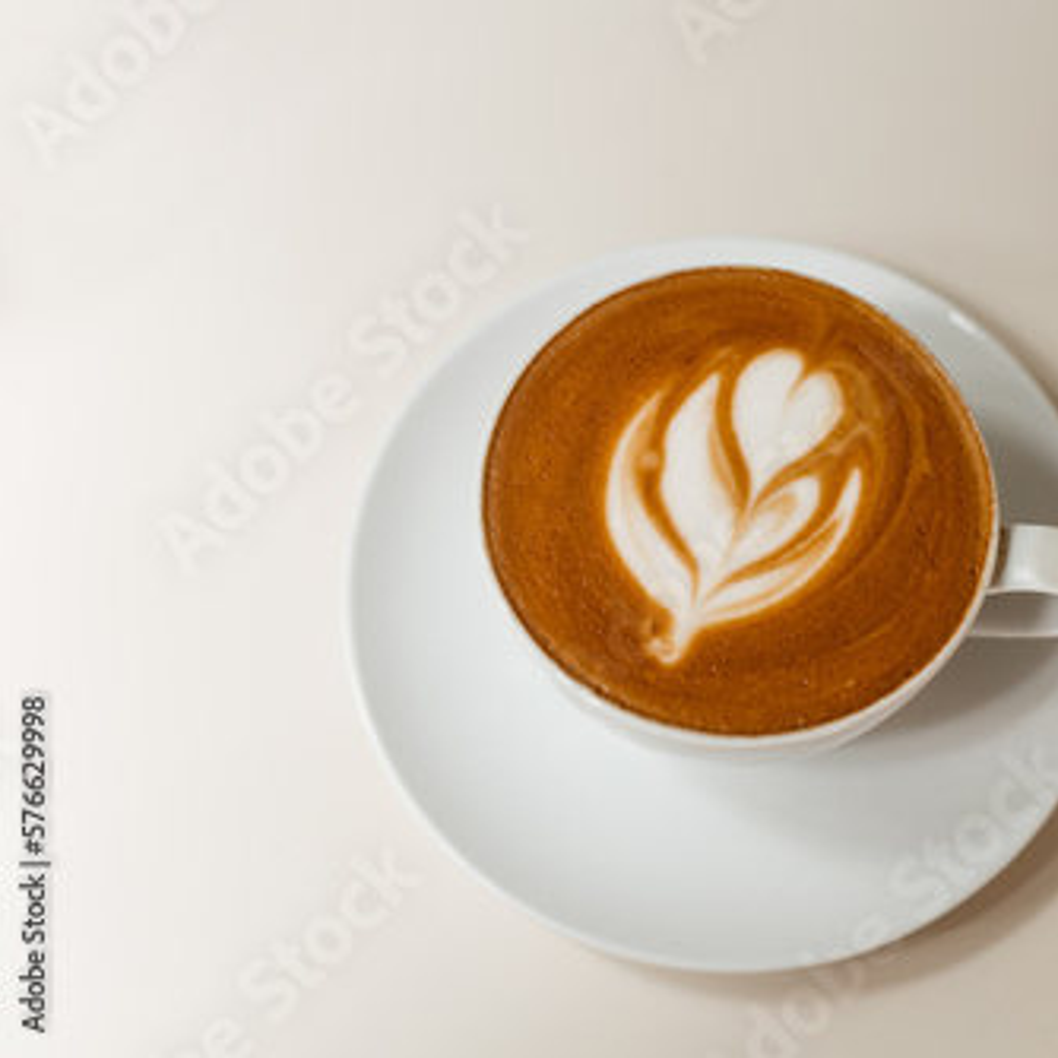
Judging by the image, how wide do you think the cup rim is, in cm? Reply in plain English. The cup rim: about 9.2 centimeters.
Verify: width of the cappuccino > 20 centimeters? Write 1 for yes and 0 for no. 0
Depth reading at the white ceramic cup, in cm? Reply in plain English. That's 45.0 centimeters.
